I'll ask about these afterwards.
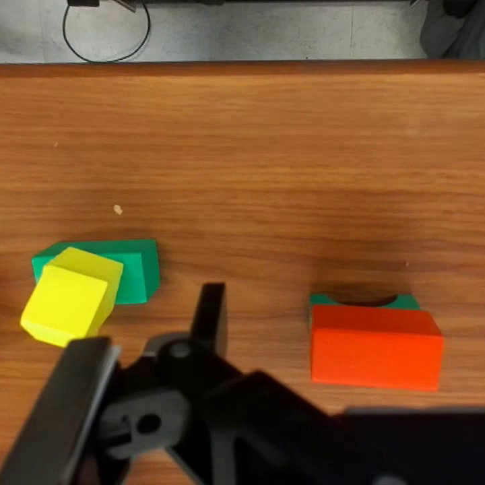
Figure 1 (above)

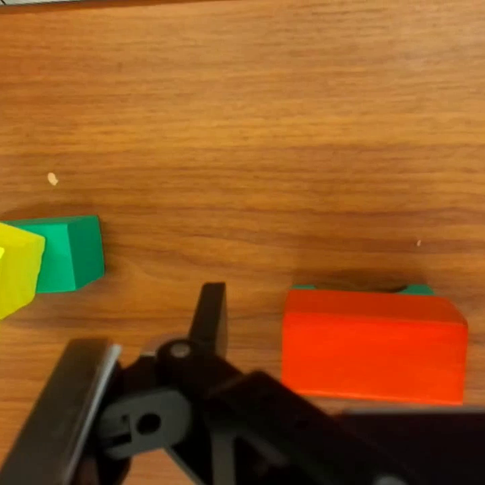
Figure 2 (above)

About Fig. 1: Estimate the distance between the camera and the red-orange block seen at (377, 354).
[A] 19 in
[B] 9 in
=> B
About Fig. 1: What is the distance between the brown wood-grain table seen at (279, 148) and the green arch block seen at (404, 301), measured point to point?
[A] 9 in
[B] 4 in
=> B
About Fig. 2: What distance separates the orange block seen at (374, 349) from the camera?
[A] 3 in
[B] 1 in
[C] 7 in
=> C
